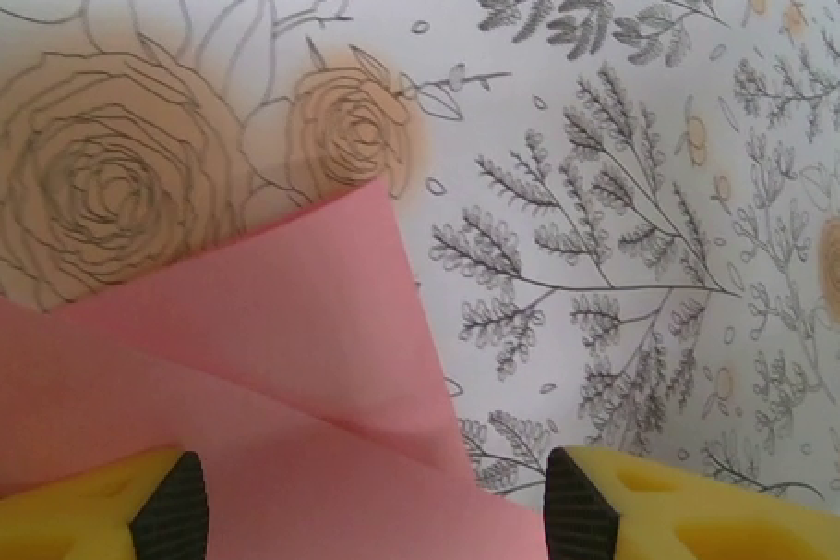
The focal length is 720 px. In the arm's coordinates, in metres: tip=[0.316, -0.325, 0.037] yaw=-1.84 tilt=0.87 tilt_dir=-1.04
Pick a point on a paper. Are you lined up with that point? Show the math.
Paper: at (351, 551)
Spot straight below the gripper: (300, 459)
Gap right in the picture ~ 0.011 m
Gap up in the picture ~ -0.016 m
Picture right, in the arm's axes = (cos(yaw), sin(yaw)) = (cos(-1.84), sin(-1.84)) = (-0.266, -0.964)
Picture up, in the arm's axes = (-sin(yaw), cos(yaw)) = (0.964, -0.266)
Move = gap right * picture right + gap up * picture up = 0.011 * (-0.266, -0.964) + (-0.016) * (0.964, -0.266) = (-0.018, -0.006) m
Target = tip + move = (0.316, -0.325) + (-0.018, -0.006) = (0.298, -0.331) m
Distance to move = sqrt((-0.018)**2 + (-0.006)**2) = 0.019 m
Lined up (within 0.02 m)? 0.019 < 0.02, so yes
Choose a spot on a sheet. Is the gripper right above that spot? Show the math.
Sheet: at (98, 21)
Spot straight below the gripper: (300, 459)
Gap right in the picture ~ -0.030 m
Gap up in the picture ~ 0.061 m
Picture right, in the arm's axes = (cos(yaw), sin(yaw)) = (cos(-1.84), sin(-1.84)) = (-0.266, -0.964)
Picture up, in the arm's axes = (-sin(yaw), cos(yaw)) = (0.964, -0.266)
Move = gap right * picture right + gap up * picture up = -0.030 * (-0.266, -0.964) + 0.061 * (0.964, -0.266) = (0.067, 0.013) m
Target = tip + move = (0.316, -0.325) + (0.067, 0.013) = (0.383, -0.312) m
Distance to move = sqrt(0.067**2 + 0.013**2) = 0.068 m
Lined up (within 0.02 m)? 0.068 >= 0.02, so no
